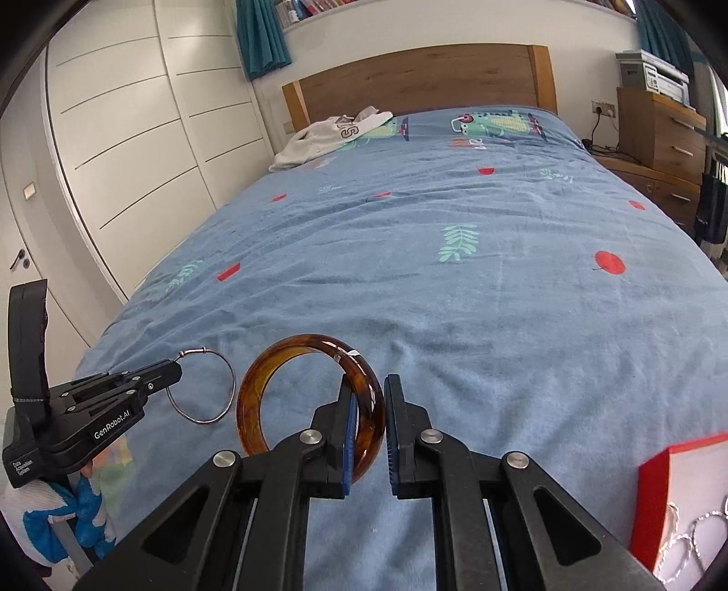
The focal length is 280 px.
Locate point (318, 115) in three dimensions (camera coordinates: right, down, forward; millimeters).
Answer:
(-316, -1187, 1391)

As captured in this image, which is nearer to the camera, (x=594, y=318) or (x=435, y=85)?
(x=594, y=318)

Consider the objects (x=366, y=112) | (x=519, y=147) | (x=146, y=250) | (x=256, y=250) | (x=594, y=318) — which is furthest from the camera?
(x=366, y=112)

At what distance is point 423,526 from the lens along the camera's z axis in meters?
0.123

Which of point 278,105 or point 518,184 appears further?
point 278,105

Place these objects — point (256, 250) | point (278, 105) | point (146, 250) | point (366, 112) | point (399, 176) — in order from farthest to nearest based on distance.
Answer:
point (278, 105)
point (366, 112)
point (146, 250)
point (399, 176)
point (256, 250)

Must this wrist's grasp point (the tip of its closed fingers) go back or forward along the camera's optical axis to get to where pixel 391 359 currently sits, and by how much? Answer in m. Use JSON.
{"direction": "forward", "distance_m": 0.094}

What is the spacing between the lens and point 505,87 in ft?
3.224

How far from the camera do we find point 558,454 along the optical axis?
131 millimetres

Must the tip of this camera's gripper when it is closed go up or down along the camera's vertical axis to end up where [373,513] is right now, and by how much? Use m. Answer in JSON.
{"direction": "down", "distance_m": 0.086}

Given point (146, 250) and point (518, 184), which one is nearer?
point (518, 184)

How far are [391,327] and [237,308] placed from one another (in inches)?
7.97

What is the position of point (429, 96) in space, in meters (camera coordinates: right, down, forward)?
(0.316, -1.143, 1.155)

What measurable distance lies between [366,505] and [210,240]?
0.687 metres

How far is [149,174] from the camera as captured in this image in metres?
0.853

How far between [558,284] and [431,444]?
25.3cm

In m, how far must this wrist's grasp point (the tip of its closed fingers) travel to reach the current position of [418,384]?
0.082

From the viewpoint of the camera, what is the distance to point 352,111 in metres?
1.326

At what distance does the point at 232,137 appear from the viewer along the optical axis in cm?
130.7

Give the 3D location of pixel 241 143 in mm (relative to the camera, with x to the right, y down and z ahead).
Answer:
(-804, -1036, 1386)

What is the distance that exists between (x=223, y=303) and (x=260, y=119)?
184.1 centimetres

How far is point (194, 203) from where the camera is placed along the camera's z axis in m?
1.133

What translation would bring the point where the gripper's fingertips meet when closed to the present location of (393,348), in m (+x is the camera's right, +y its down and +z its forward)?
(0.018, -0.005, 0.101)

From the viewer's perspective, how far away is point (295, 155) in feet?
3.744

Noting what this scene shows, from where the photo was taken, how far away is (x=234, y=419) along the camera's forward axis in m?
0.211

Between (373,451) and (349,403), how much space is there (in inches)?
0.98
